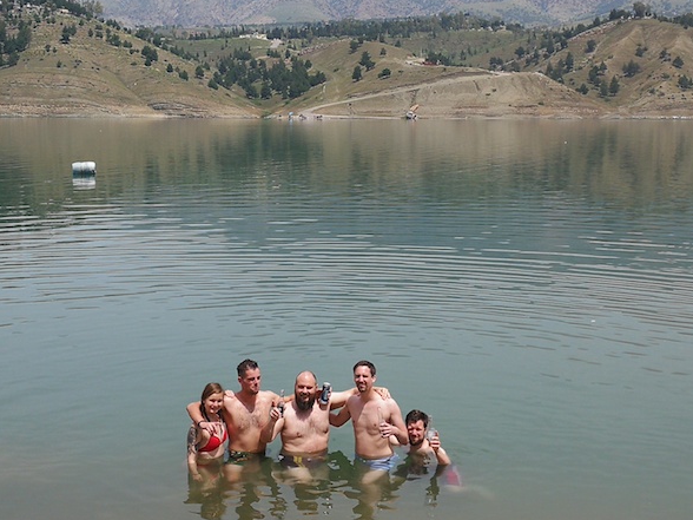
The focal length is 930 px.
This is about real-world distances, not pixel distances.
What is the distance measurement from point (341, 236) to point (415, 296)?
13.3 m

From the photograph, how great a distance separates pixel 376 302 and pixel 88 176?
48851mm

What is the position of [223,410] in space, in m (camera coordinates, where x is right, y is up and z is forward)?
(-2.52, -3.08, 19.21)

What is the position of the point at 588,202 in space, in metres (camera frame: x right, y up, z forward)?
(15.68, 3.75, 60.89)

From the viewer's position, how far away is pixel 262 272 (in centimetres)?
3691

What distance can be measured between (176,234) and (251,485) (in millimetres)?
29483

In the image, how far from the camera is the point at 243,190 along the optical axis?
6699cm

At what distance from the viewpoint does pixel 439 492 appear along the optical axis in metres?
18.4

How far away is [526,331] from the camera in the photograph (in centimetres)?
2897

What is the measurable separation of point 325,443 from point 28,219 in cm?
3724

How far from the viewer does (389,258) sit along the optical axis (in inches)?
1580

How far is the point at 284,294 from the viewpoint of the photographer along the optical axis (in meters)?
33.3

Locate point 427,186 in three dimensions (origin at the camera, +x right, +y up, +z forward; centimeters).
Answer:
(598, 542, 6933)

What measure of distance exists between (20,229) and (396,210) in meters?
21.3

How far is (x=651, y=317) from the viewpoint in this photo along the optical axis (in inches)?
1208

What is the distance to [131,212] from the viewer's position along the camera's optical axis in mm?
54747

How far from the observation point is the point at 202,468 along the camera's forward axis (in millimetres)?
18960

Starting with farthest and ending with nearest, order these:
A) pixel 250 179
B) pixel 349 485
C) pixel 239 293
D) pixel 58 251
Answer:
1. pixel 250 179
2. pixel 58 251
3. pixel 239 293
4. pixel 349 485

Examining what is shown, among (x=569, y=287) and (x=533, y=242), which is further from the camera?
(x=533, y=242)

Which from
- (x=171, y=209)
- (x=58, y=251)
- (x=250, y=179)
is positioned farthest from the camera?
(x=250, y=179)

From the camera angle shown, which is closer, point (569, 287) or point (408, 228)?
point (569, 287)

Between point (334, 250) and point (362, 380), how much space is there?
23.6 metres
